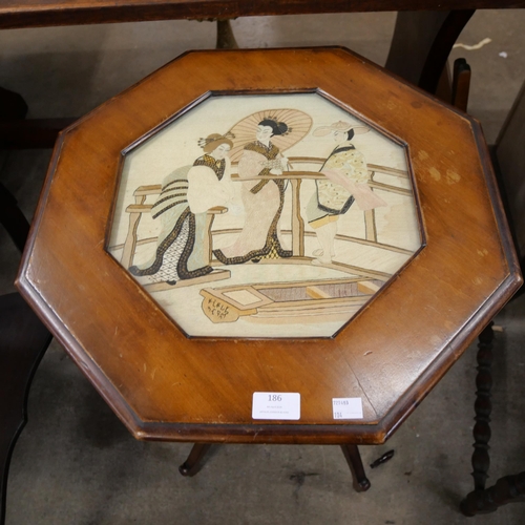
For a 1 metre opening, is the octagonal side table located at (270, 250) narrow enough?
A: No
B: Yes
B
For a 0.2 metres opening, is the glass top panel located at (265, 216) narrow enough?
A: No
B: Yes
A
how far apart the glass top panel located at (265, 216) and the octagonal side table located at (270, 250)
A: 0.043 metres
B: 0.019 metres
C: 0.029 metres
A
